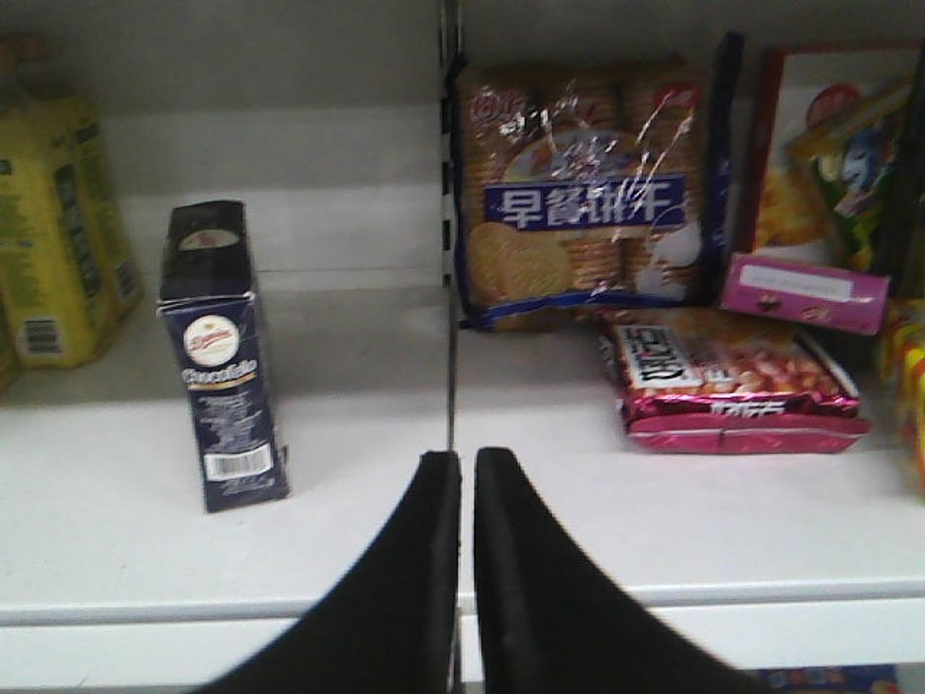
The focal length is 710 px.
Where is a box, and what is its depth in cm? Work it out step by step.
Pixel: (210, 302)
Endpoints: (178, 362), (264, 347)
Span in the image = sqrt((264 - 178)**2 + (362 - 347)**2) = 87 px
Real span ~ 3.9 cm
Depth = focal length * real span / span in the image = 710 * 3.9 / 87 = 31.8 cm
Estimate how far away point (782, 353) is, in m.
0.41
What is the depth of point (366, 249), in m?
0.61
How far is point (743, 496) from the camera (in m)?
0.36
